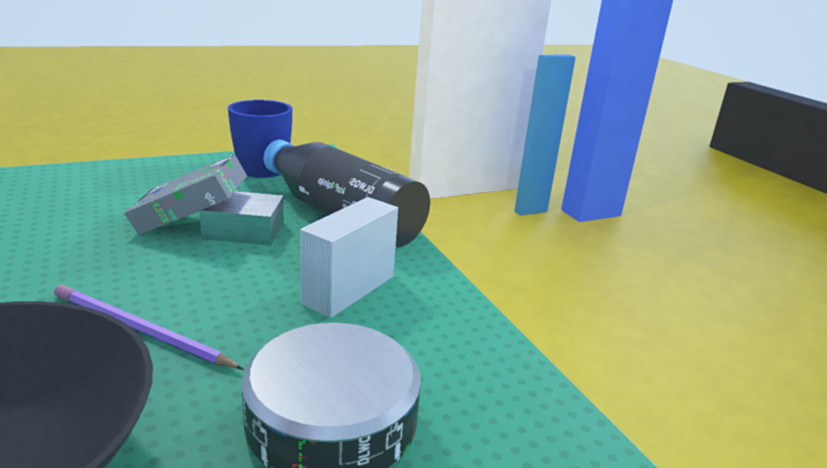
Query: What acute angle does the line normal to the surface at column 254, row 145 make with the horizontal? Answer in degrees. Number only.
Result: 6
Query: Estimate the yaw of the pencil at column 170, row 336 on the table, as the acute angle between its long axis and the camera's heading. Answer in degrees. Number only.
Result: 65
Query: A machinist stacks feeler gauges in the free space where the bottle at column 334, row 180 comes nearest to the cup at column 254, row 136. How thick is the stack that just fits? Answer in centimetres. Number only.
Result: 0.9
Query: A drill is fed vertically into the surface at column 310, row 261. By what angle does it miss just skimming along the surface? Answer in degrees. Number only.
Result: 0
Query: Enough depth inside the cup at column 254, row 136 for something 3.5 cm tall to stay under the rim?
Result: yes
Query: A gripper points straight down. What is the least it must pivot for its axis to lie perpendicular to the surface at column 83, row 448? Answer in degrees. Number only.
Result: 33
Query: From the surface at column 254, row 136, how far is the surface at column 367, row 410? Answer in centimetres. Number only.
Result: 36.7
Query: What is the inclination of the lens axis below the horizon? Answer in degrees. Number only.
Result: 26
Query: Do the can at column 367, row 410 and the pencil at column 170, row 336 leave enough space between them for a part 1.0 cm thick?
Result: yes
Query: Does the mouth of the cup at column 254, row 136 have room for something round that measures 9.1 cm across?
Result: no
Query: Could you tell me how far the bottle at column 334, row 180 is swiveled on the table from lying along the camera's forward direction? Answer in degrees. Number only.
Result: 49
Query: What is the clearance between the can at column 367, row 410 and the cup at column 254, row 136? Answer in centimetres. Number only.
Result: 29.1
